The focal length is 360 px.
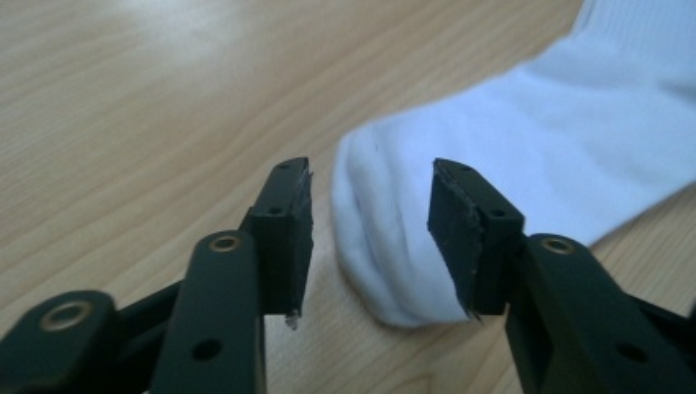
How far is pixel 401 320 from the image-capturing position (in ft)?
0.411

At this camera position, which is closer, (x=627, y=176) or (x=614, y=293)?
(x=614, y=293)

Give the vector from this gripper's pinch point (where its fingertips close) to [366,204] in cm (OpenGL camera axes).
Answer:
(-0.3, -0.1, -2.7)

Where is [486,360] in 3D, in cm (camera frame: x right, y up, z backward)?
(4.8, -5.6, -12.2)

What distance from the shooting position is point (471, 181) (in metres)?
0.093

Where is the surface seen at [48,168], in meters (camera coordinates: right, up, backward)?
(-0.134, 0.013, -0.158)

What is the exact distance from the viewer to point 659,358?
1.91 inches

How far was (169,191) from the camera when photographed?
0.501ft

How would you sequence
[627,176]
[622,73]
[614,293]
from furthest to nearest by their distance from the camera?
[622,73] → [627,176] → [614,293]

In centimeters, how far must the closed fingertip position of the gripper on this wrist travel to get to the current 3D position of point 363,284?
3.6

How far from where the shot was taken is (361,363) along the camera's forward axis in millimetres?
123

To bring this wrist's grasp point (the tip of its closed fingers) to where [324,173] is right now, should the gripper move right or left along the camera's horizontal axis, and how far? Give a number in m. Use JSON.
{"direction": "left", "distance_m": 0.020}

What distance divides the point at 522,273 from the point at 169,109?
0.169 metres

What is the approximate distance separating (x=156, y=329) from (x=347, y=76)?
14.7 cm

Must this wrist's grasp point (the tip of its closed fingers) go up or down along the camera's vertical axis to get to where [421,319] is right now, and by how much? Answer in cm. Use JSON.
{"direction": "down", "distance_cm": 4.1}

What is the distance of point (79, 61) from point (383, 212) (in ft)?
0.603

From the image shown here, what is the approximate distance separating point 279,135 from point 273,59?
0.049 m

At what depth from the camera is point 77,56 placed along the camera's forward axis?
7.48 inches

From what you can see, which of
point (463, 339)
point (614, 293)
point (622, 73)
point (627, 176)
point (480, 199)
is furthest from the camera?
point (622, 73)

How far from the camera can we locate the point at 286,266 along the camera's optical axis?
0.268ft

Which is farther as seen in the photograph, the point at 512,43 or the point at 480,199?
the point at 512,43

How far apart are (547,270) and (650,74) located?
179mm

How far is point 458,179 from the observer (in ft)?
0.311

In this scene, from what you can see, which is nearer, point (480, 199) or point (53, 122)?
point (480, 199)

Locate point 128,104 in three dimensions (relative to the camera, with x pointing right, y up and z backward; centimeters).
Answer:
(-10.8, 4.6, -17.5)

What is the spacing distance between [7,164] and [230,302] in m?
0.169

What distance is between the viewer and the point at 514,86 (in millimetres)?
176
